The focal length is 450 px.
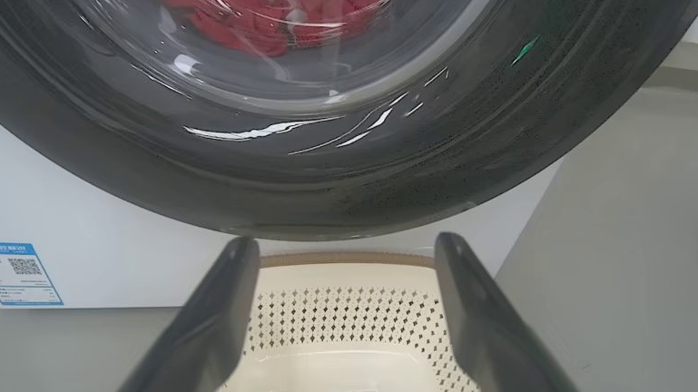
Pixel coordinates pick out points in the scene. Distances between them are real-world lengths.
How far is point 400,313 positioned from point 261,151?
0.278 m

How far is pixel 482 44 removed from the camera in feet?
1.052

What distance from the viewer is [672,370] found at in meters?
0.592

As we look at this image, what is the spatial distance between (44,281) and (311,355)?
0.314 metres

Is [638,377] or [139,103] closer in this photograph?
[139,103]

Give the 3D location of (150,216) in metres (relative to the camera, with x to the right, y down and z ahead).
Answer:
(-0.196, 0.021, 0.436)

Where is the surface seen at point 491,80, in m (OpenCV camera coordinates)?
(0.106, -0.086, 0.329)

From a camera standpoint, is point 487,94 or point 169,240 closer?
point 487,94

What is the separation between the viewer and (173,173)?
14.19 inches

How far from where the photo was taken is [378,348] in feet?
1.804

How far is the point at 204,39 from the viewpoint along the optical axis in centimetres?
37.8

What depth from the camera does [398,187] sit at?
1.244 feet

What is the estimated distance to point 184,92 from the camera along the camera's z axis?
0.349m

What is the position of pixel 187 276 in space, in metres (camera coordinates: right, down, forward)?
(-0.185, 0.092, 0.511)

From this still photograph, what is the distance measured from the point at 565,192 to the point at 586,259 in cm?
16.3

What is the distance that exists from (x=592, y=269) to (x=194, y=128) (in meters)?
0.648

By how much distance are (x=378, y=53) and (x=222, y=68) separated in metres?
0.131

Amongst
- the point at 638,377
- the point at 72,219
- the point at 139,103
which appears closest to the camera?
the point at 139,103

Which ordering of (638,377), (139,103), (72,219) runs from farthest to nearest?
(638,377)
(72,219)
(139,103)

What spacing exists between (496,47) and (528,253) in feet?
1.571

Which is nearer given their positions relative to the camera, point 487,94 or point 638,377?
point 487,94

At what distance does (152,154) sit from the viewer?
1.141 ft

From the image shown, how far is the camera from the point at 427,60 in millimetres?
362
